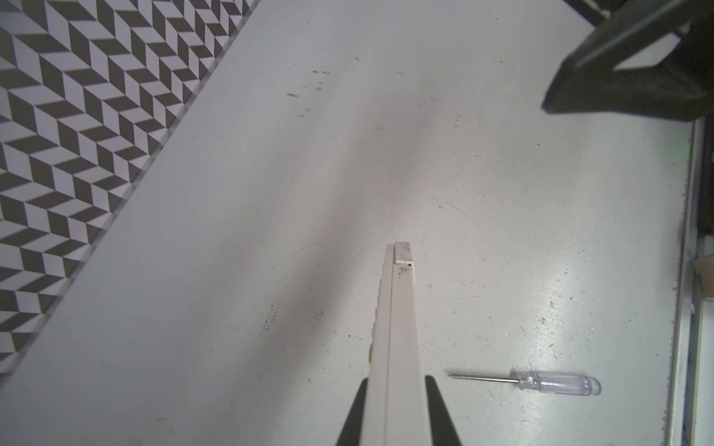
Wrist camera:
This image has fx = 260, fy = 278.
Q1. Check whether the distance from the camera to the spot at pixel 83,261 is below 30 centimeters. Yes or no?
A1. No.

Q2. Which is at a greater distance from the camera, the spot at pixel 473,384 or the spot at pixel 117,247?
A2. The spot at pixel 117,247.

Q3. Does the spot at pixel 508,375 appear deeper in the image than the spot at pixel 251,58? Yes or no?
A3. No.

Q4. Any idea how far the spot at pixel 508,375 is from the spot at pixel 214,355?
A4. 32.9 centimeters.

